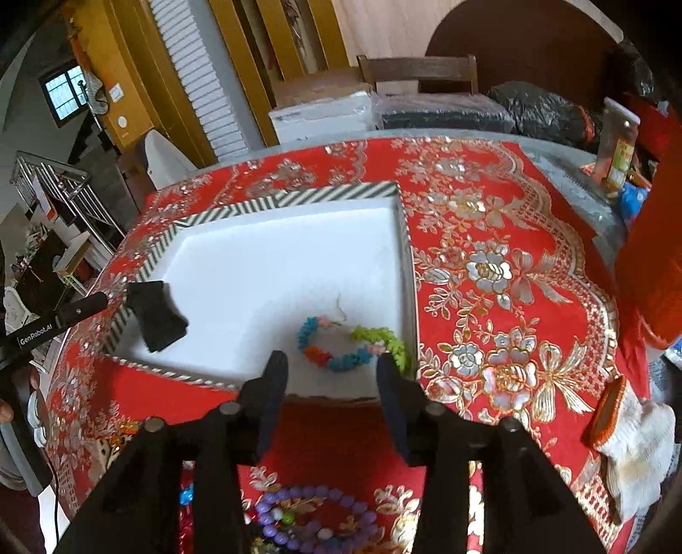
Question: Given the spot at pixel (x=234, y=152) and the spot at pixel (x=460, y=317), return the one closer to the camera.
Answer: The spot at pixel (x=460, y=317).

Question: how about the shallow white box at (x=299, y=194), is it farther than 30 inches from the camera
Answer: No.

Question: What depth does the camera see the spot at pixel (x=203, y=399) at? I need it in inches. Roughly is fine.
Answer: 8 inches.

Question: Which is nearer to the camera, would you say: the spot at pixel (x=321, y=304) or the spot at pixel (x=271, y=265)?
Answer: The spot at pixel (x=321, y=304).

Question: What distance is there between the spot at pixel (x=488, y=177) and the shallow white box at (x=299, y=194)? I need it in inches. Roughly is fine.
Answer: 11 inches.

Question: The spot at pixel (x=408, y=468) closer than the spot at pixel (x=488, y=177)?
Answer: Yes.

